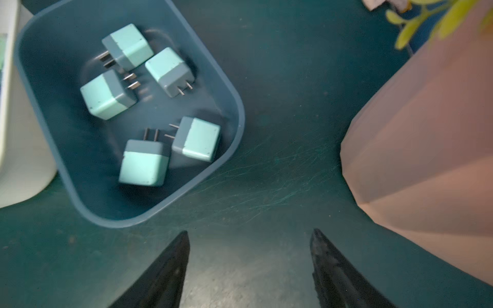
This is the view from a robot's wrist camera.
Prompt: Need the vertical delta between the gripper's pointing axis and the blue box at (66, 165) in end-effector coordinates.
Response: up 0.5 centimeters

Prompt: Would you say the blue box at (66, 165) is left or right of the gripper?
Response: left

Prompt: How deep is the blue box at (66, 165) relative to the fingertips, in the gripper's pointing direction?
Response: 6.7 centimeters

